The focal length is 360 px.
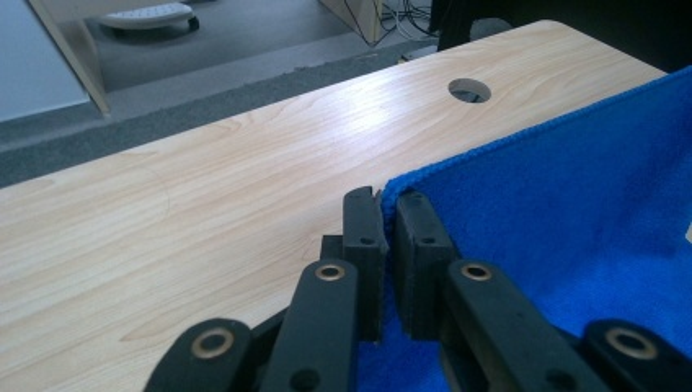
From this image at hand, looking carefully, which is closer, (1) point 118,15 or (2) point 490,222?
(2) point 490,222

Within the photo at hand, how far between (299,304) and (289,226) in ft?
0.734

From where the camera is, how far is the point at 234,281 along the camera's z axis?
251 millimetres

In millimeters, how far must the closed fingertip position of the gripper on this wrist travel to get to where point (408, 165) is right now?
224

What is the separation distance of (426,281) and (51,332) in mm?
263

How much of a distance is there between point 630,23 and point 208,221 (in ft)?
4.245

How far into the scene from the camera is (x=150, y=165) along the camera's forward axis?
0.320 m

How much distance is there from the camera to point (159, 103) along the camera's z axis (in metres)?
1.304

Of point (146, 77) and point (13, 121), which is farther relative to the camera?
point (146, 77)

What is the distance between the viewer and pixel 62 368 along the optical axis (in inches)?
8.36

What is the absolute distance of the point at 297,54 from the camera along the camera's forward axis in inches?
60.85

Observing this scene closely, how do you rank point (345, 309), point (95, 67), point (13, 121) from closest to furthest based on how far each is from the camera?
point (345, 309) < point (13, 121) < point (95, 67)

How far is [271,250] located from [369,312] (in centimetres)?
19.7

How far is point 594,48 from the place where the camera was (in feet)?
1.582

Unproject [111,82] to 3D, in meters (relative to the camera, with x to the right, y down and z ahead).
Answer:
(-0.927, -0.448, 1.386)

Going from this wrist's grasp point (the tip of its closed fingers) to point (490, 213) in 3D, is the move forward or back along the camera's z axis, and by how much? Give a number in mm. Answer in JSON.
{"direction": "forward", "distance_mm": 65}

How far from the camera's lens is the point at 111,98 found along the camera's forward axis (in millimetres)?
1322

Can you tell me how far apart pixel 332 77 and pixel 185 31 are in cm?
78.2

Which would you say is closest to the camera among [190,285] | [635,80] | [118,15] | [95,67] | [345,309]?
[345,309]

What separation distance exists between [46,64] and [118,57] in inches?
18.27

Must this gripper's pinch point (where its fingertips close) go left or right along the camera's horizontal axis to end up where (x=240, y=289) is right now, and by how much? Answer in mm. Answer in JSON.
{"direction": "left", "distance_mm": 84}

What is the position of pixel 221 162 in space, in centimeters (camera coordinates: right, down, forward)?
(-11.5, -3.1, 32.6)

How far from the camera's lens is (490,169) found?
0.163 metres

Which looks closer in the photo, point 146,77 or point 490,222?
point 490,222

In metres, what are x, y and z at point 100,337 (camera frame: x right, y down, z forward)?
(-0.157, 0.090, 0.224)

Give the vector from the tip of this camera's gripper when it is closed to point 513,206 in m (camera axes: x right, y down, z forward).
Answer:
(0.078, -0.002, 0.073)

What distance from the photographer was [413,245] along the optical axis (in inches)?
3.12
